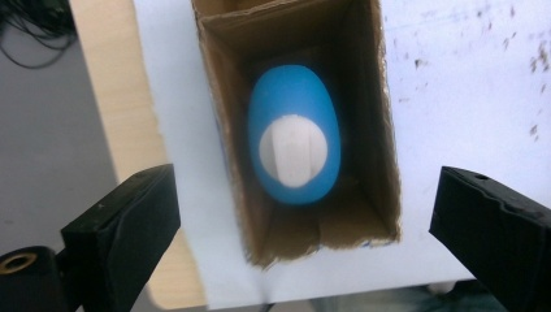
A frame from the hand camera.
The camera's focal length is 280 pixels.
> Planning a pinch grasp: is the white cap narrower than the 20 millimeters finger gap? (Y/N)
N.
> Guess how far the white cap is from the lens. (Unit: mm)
126 millimeters.
